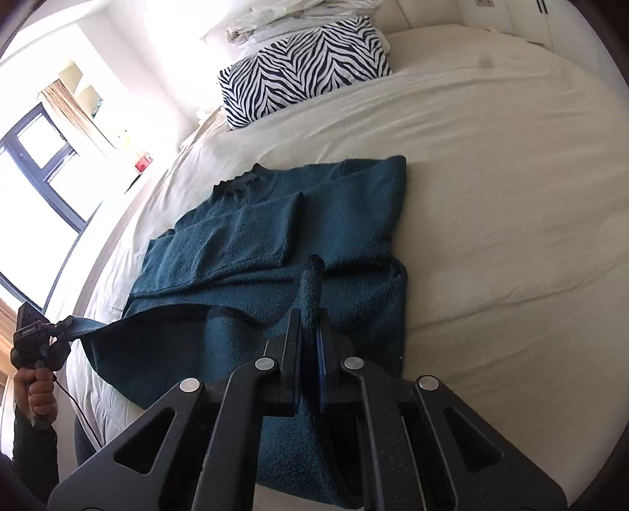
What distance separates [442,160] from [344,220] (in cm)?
12.1

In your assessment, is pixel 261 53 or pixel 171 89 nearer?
pixel 261 53

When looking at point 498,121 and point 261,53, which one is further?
point 261,53

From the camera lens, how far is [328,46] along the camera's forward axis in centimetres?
53.2

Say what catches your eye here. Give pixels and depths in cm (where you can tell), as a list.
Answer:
- zebra-print pillow [302,74]: 59.4 cm
- cream bed sheet [491,196]: 16.0 cm
- window [35,168]
- dark teal knit sweater [314,219]: 24.4 cm

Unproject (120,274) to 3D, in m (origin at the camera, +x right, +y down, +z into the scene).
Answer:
(-0.444, 0.049, 0.445)

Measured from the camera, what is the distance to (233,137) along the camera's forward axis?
0.654 meters

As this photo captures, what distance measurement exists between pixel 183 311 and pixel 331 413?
0.203 m

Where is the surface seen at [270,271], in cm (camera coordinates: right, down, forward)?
(-3.8, 1.7, 23.1)

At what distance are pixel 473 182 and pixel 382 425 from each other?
0.691 ft

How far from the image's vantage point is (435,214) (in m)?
0.182

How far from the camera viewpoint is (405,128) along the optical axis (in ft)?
0.883

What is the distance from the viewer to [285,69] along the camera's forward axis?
60.1 cm

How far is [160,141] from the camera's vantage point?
67.08 inches

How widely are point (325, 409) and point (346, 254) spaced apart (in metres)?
0.141

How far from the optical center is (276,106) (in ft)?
2.210

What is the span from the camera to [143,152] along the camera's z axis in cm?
188.1

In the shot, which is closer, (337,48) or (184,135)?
(337,48)
